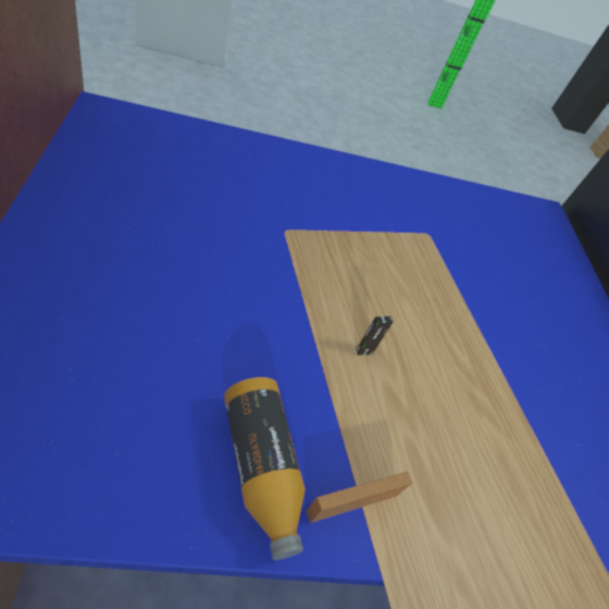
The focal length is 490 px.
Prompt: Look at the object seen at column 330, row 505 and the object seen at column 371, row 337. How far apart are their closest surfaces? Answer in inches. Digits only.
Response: 7

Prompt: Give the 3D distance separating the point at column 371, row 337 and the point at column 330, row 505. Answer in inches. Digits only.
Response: 9

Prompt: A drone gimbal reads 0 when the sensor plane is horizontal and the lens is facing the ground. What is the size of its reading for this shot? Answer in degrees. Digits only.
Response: 42

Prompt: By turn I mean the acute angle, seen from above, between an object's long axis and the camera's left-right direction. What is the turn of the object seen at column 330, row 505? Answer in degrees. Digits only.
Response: 19

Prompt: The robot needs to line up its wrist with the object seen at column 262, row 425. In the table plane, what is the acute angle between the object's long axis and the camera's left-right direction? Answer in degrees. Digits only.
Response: 74

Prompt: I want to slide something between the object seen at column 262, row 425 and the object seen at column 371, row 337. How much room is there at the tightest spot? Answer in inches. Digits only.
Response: 6

